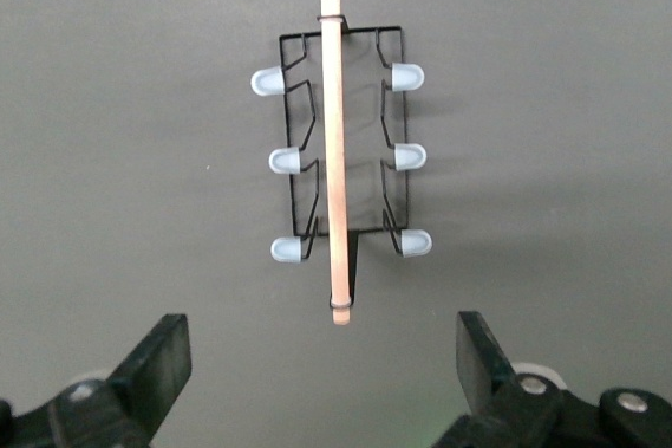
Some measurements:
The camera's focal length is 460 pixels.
> Along the gripper's pointing direction, how far is the fingertip plane from the wooden rod at column 330, row 1?
17.1 cm
> Give the vertical distance between the gripper's pointing direction and the wooden rod at column 330, row 1 in the hand-mounted camera view.
16.5 cm up
